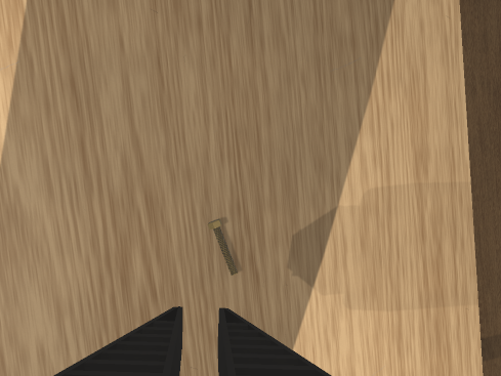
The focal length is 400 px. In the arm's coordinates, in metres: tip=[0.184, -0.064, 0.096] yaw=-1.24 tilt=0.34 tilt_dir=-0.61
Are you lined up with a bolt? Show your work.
Bolt: at (222, 245)
Spot straight below the gripper: (159, 286)
Offset right in the picture ≈ 0.038 m
Offset up in the picture ≈ 0.025 m
Picture right, in the arm's axes = (cos(yaw), sin(yaw)) = (cos(-1.24), sin(-1.24)) = (0.325, -0.946)
Picture up, in the arm's axes = (-sin(yaw), cos(yaw)) = (0.946, 0.325)
Move = offset right × picture right + offset up × picture up = 0.038 × (0.325, -0.946) + 0.025 × (0.946, 0.325) = (0.036, -0.028) m
Target = tip + move = (0.184, -0.064) + (0.036, -0.028) = (0.220, -0.092) m
Distance to move = √(0.036² + (-0.028)²) = 0.046 m
Lined up (within 0.02 m)? 0.046 ≥ 0.02, so no
